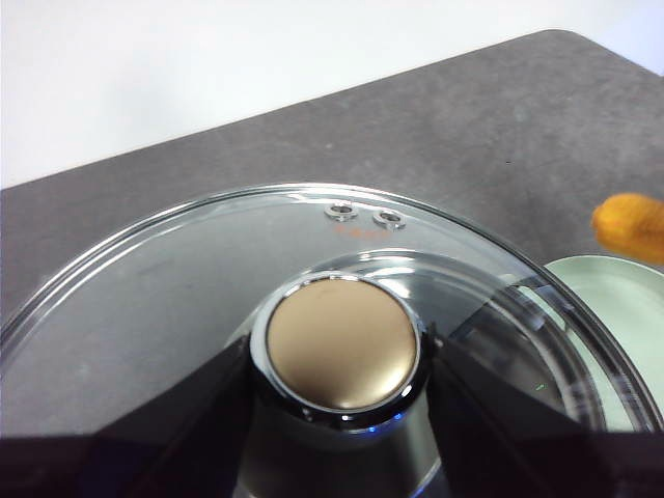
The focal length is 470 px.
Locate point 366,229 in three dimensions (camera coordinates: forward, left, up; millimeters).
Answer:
(199, -11, 8)

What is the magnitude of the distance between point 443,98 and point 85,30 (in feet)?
1.740

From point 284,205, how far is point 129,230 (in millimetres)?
63

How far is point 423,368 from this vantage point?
0.114 meters

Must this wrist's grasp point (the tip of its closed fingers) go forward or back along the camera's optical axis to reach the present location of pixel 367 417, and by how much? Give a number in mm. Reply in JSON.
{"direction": "back", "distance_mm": 24}

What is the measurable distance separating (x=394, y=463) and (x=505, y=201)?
55.0cm

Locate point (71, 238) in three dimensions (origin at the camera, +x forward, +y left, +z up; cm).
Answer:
(59.2, 33.6, 1.5)

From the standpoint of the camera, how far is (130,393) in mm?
150

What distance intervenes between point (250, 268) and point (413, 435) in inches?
3.61

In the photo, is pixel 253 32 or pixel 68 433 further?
pixel 253 32

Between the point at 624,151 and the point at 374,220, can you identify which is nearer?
the point at 374,220

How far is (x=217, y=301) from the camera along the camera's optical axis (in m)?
0.173

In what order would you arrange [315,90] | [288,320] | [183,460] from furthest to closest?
[315,90] > [288,320] > [183,460]

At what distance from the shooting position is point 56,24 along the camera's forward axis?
0.551 meters

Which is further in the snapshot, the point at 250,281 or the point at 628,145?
the point at 628,145

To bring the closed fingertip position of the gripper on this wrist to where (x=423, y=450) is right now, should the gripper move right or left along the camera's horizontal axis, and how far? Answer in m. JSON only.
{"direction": "right", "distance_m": 0.021}

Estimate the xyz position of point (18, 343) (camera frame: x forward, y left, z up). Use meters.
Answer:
(0.157, 0.107, -0.031)

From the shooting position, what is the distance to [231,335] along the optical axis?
0.164 metres

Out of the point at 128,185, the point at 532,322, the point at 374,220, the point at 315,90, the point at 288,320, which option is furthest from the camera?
the point at 315,90

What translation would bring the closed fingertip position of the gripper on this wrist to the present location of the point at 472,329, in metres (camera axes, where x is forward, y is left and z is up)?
(0.050, -0.048, 0.000)

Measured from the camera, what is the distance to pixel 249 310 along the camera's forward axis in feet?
0.561

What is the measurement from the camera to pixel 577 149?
0.687m

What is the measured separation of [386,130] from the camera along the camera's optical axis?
735 millimetres

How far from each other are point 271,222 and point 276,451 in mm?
105

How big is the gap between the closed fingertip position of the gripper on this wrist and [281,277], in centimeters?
6.5

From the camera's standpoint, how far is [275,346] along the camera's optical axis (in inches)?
4.25
